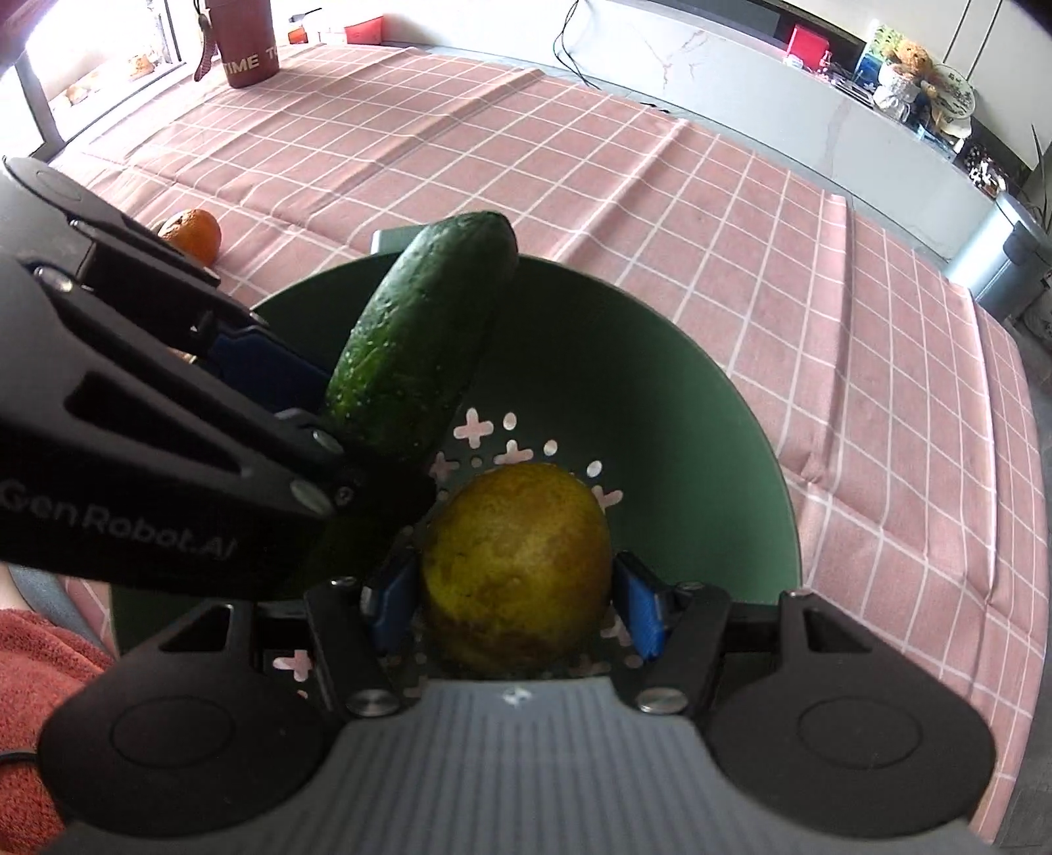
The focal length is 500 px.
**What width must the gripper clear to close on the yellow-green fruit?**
Approx. 0.049 m

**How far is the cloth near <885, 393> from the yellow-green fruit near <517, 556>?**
Approx. 0.279 m

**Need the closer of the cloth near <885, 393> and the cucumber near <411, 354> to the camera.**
The cucumber

